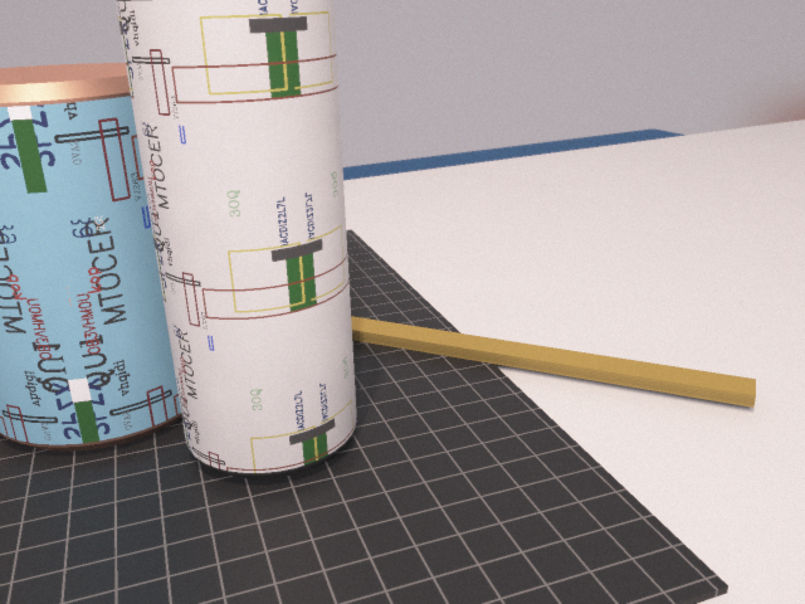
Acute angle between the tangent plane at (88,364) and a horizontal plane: 90 degrees
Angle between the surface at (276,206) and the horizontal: 90 degrees
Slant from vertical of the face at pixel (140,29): 0 degrees
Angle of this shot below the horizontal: 22 degrees
